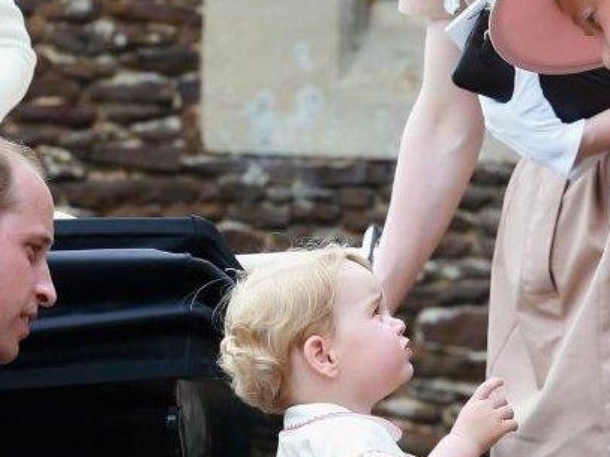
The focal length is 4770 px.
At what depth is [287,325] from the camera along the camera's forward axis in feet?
25.2

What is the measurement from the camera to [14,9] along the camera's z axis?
28.8ft

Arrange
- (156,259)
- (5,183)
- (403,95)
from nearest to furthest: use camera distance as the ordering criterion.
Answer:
(5,183) < (156,259) < (403,95)

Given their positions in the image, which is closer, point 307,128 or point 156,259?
point 156,259

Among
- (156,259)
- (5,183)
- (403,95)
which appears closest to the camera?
(5,183)

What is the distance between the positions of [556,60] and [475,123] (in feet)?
4.23

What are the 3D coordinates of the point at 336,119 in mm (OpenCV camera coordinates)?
(99, -343, 14937)

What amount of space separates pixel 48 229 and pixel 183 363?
1.08m

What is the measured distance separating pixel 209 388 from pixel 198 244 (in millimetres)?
433

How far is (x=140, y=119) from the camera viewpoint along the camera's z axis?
593 inches

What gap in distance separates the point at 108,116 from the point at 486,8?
7.05 meters

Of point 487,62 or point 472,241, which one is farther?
point 472,241

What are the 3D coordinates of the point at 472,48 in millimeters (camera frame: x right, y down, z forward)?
(287, -307, 8140)

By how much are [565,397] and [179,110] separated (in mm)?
7006

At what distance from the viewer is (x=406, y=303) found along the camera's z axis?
1490 cm

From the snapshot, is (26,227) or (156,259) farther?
(156,259)

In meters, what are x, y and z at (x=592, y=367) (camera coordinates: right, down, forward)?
(0.49, 0.24, 8.11)

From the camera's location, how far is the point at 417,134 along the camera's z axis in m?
8.82

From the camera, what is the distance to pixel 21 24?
888cm

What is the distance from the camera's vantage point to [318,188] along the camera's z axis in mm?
14992

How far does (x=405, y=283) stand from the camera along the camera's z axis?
8.81 metres

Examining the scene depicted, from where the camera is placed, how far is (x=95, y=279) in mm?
7563

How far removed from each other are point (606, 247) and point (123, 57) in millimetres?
7069
